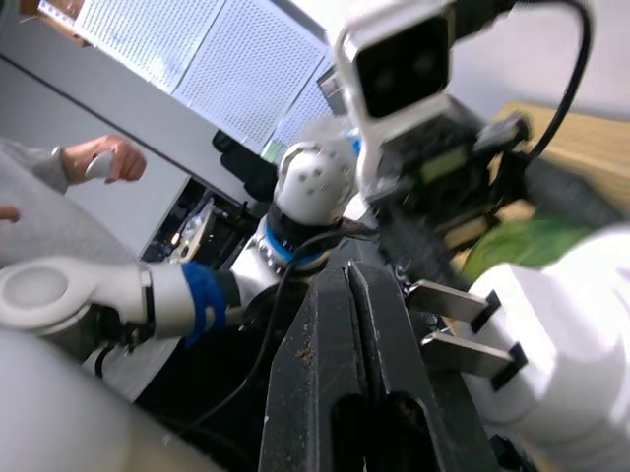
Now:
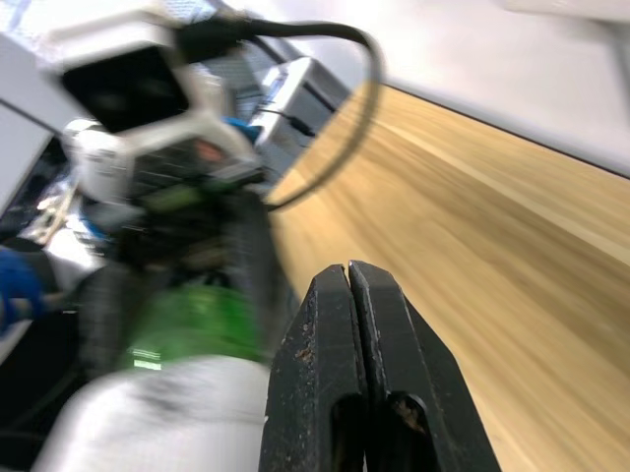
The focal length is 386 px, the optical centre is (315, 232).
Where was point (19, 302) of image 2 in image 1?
[207, 313]
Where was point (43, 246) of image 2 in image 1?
[221, 265]
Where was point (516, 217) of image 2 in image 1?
out of view
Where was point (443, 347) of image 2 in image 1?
on the gripper
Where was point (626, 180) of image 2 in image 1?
out of view
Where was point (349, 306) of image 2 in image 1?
on the gripper
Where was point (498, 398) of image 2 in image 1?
out of view
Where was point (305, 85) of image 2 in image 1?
hidden
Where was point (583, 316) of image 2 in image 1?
out of view
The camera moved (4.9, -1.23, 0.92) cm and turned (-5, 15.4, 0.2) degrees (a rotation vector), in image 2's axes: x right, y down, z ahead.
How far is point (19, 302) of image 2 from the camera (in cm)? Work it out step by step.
Same point in image 1: (207, 313)
Lens distortion: too large to triangulate
Depth ≈ 28.0 cm
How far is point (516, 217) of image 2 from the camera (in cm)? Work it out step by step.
Same point in image 1: out of view, so can't triangulate
Depth ≈ 33.1 cm
